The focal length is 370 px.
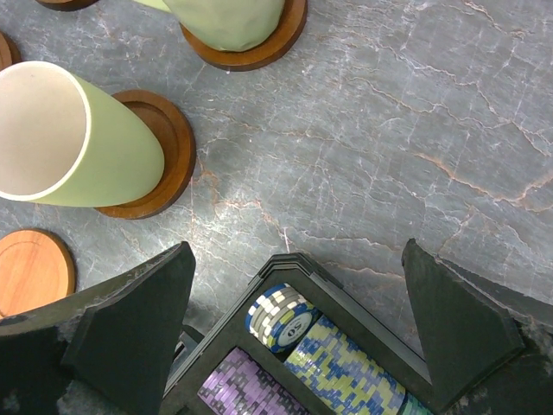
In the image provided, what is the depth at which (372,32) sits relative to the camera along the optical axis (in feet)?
0.97

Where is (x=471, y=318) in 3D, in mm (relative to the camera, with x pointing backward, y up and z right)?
(-88, -27, 48)

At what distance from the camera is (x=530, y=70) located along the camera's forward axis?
0.27 metres

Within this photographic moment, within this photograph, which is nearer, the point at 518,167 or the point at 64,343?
the point at 64,343

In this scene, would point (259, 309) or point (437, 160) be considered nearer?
point (259, 309)

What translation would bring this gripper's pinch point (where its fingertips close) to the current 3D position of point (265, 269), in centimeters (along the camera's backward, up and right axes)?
(-9.4, -2.3, -1.5)

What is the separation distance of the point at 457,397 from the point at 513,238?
0.673 ft

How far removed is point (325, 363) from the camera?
0.21 meters

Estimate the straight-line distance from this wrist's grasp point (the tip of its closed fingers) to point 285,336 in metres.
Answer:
0.11

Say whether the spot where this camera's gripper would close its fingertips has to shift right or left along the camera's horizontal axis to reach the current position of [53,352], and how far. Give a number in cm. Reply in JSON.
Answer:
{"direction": "left", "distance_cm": 4.7}

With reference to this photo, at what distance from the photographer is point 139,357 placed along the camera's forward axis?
0.10 metres

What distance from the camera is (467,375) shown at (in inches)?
3.55

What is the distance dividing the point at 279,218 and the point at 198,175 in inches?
3.06

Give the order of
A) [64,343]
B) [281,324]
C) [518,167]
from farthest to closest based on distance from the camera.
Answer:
1. [518,167]
2. [281,324]
3. [64,343]

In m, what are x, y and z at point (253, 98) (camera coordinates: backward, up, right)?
(-0.311, 0.090, -0.018)

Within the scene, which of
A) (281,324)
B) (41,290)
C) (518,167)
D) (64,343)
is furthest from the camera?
(41,290)

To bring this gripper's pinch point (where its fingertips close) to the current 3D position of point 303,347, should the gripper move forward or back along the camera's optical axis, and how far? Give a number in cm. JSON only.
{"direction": "forward", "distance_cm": 6.9}

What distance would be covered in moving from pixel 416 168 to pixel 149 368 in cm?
23.4

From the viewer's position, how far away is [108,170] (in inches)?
9.37

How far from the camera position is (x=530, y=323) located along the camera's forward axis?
0.220 ft

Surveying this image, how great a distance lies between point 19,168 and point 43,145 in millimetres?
31

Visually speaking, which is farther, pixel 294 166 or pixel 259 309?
pixel 294 166

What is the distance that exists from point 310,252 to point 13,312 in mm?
263

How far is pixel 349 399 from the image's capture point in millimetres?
210

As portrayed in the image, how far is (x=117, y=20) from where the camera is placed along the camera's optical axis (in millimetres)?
347

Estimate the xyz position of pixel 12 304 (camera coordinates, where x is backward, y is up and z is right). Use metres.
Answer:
(-0.336, -0.084, -0.227)

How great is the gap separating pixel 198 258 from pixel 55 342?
243 mm
